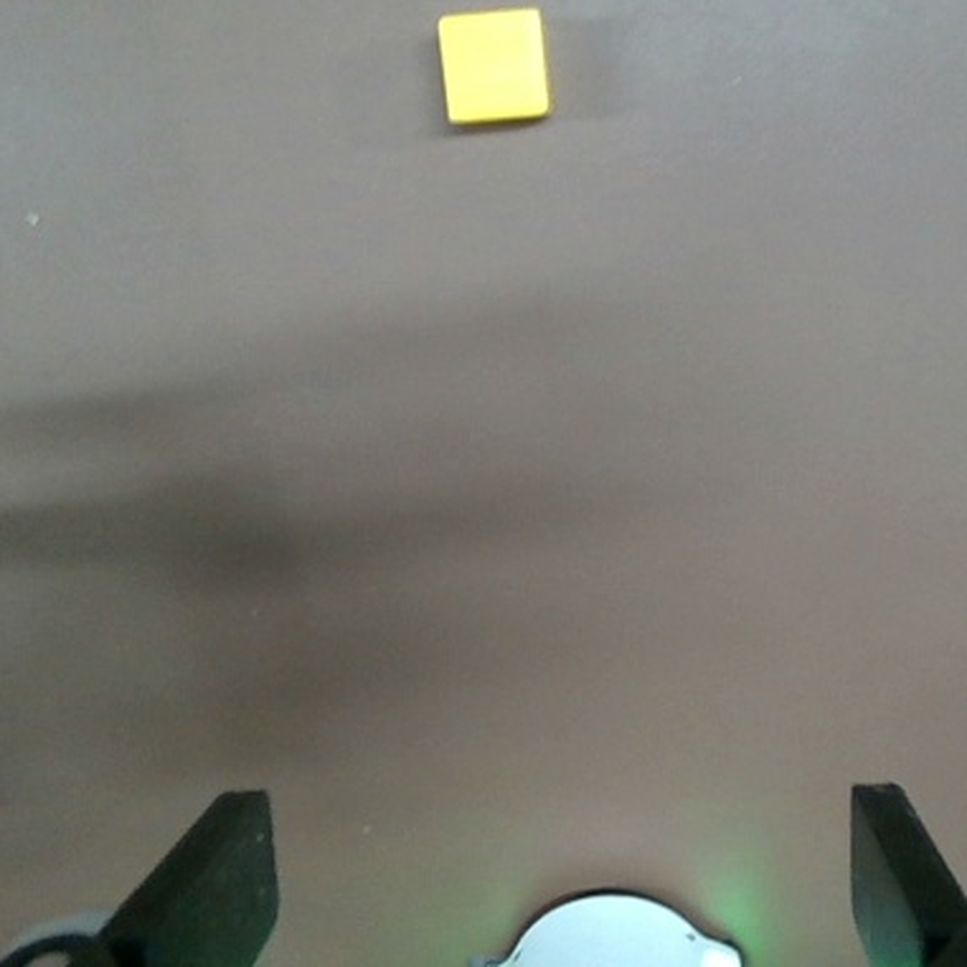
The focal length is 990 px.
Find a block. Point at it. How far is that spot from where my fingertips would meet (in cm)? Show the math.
Where the fingertips would meet: at (563, 803), depth ~ 16.4 cm
Block: at (493, 69), depth ~ 49.5 cm
Forward = object depth - fingertip depth = 49.5 - 16.4 = 33.1 cm
Right of the fingertips ~ -5.7 cm
Down from the fingertips ~ -25.0 cm
Straight-line distance = sqrt(forward**2 + right**2 + down**2) = sqrt(33.1**2 + (-5.7)**2 + (-25.0)**2) = 41.9 cm
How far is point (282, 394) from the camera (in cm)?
57.8
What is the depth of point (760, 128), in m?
0.537
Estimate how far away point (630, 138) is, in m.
0.537
